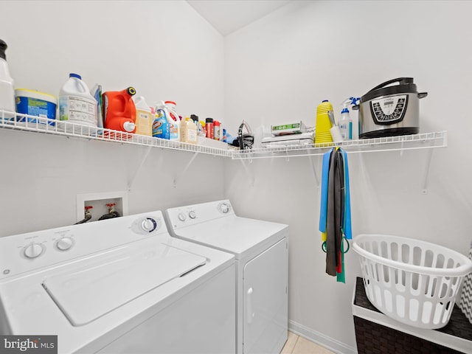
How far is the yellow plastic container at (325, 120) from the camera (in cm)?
152.5
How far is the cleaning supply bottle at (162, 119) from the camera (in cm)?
140.3
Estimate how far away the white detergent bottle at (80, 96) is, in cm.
97.5
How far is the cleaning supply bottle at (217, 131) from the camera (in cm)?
193.3
